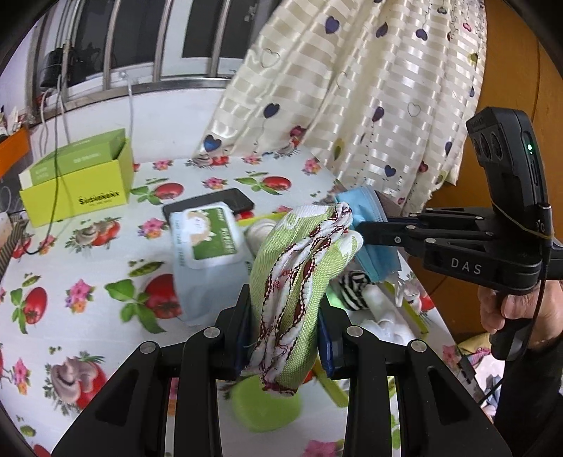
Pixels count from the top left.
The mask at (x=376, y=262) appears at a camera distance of 18 centimeters.
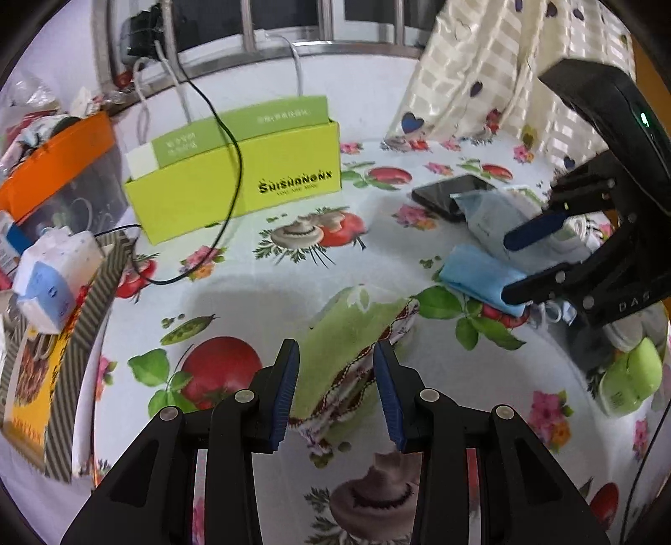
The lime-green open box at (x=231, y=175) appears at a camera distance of 26 centimeters.
